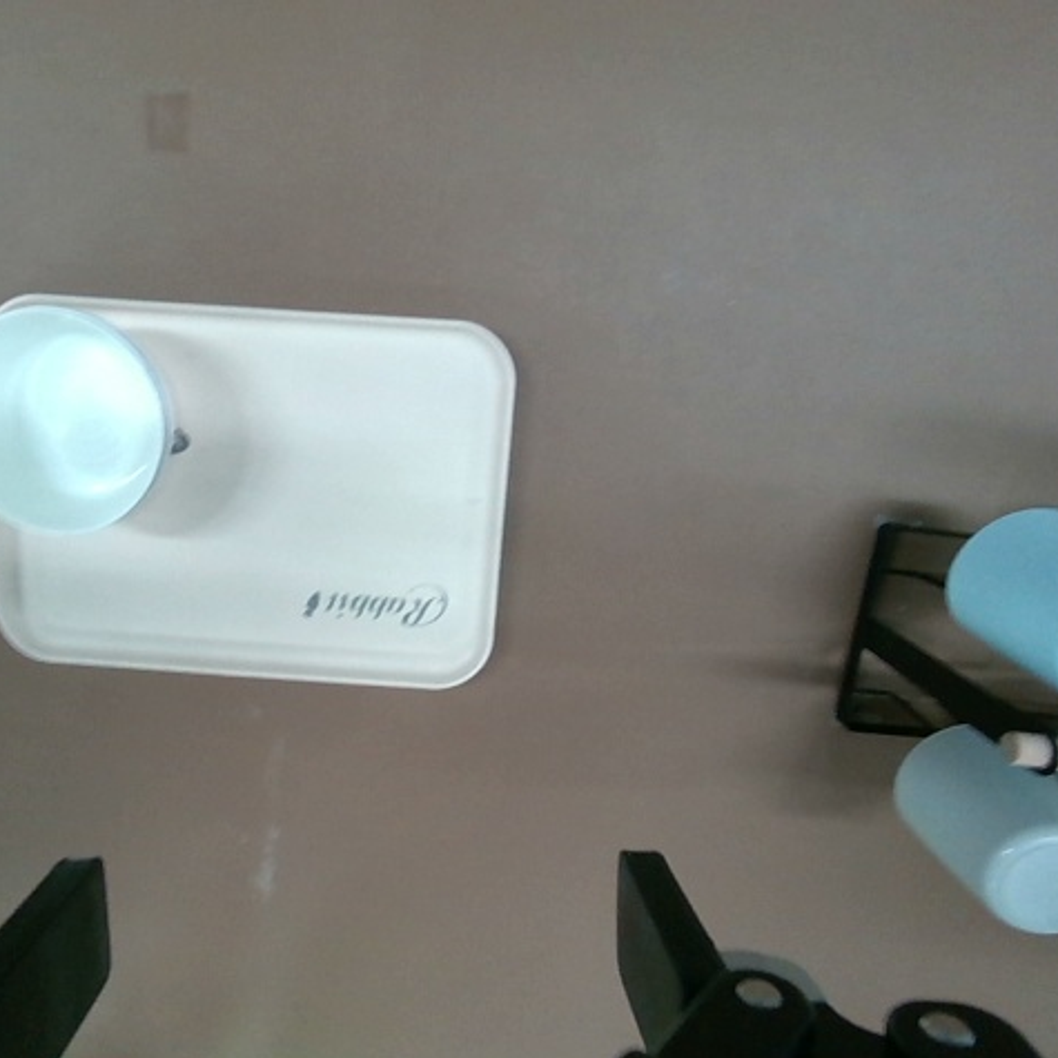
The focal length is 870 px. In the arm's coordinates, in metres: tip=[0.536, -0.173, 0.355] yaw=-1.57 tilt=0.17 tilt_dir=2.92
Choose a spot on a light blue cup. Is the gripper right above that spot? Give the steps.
Light blue cup: at (1034, 584)
Where the gripper would land: (426, 494)
Offset right in the picture ≈ 0.282 m
Offset up in the picture ≈ -0.021 m
Picture right, in the arm's axes = (cos(yaw), sin(yaw)) = (cos(-1.57), sin(-1.57)) = (0.001, -1.000)
Picture up, in the arm's axes = (-sin(yaw), cos(yaw)) = (1.000, 0.001)
Move = offset right × picture right + offset up × picture up = 0.282 × (0.001, -1.000) + (-0.021) × (1.000, 0.001) = (-0.021, -0.282) m
Target = tip + move = (0.536, -0.173) + (-0.021, -0.282) = (0.515, -0.455) m
Length of the move = √((-0.021)² + (-0.282)²) = 0.283 m
Lined up (within 0.02 m)? 0.283 ≥ 0.02, so no
